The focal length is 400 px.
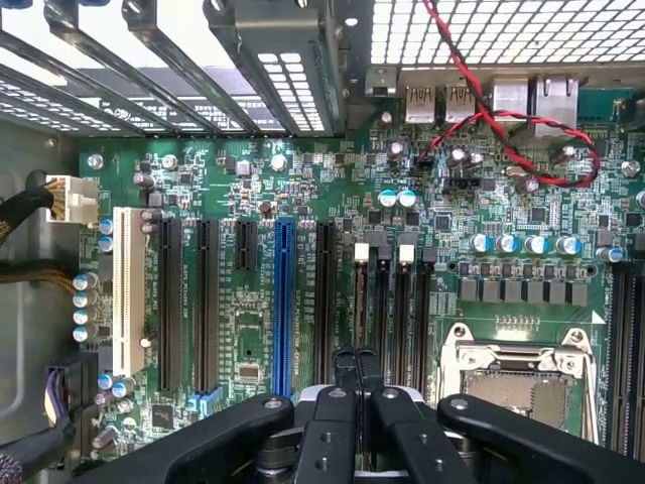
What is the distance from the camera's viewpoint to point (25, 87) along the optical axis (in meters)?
0.14

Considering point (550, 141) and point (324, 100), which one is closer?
point (324, 100)

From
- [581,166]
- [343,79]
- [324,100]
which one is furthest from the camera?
[581,166]

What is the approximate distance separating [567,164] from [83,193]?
0.788 feet

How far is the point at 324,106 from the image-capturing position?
148 millimetres

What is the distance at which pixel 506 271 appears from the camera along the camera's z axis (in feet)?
0.64

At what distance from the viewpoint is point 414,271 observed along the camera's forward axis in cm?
19.7

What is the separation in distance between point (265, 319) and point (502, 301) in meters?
0.12

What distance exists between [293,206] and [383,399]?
118mm

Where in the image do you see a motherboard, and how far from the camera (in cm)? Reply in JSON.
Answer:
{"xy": [303, 182], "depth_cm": 20.2}

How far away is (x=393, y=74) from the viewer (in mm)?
166

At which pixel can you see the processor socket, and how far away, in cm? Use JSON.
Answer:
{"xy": [514, 387], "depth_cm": 19.4}

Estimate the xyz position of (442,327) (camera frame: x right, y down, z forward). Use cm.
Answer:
(6.0, 4.0, 19.8)

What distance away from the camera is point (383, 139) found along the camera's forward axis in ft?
0.65

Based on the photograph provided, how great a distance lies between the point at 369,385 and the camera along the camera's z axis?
123 millimetres

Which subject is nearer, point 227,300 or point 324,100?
point 324,100

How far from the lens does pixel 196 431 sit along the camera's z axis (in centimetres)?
8.8

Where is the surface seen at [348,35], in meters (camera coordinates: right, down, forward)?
(0.009, -0.073, 0.136)

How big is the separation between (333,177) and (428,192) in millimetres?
48
